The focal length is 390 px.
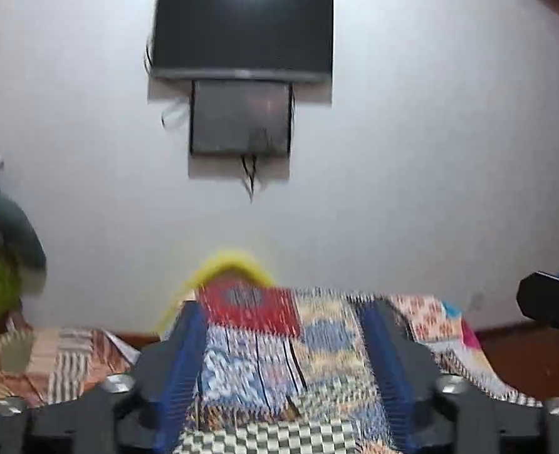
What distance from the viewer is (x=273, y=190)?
159.0 cm

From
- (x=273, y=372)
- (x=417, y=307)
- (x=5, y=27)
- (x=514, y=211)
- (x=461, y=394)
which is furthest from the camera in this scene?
(x=514, y=211)

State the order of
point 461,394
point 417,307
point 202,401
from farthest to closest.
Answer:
point 417,307 > point 202,401 > point 461,394

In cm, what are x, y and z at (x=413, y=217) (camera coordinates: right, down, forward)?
(61.3, -4.0, 168.6)

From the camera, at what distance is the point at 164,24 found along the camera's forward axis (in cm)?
134.3

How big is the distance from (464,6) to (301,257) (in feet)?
4.823

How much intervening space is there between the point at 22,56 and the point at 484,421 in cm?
193.3

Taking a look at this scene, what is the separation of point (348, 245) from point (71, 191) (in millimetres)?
1234

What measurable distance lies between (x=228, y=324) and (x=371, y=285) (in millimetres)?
1067

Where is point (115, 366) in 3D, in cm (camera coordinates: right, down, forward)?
(-45.2, 38.8, 94.7)

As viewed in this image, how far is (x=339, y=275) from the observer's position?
1.703 m

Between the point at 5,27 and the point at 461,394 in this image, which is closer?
the point at 461,394

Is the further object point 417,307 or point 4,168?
point 4,168

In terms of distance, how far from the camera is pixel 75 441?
0.067 m

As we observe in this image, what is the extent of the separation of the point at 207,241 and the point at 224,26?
0.888m

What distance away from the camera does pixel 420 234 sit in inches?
67.24

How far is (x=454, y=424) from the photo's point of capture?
70mm

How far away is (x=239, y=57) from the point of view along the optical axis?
140.4cm

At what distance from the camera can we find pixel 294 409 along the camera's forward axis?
63.7 cm

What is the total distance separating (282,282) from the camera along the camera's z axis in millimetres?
1680

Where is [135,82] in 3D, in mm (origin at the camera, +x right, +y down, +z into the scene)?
(-599, -589, 1434)

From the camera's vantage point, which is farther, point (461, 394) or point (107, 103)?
point (107, 103)

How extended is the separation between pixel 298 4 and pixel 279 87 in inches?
14.83
